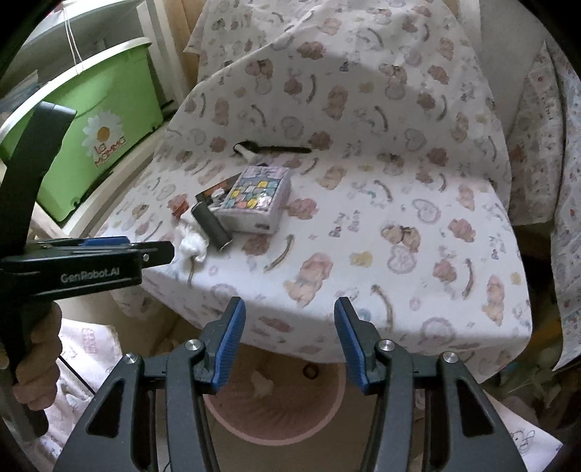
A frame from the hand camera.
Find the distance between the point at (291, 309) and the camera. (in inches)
6.3
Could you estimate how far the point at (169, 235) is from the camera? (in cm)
22.9
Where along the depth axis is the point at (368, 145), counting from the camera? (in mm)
268
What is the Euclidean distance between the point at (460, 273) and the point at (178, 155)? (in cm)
45.0
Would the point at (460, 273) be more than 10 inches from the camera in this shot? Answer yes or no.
No.
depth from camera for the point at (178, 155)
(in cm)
35.2
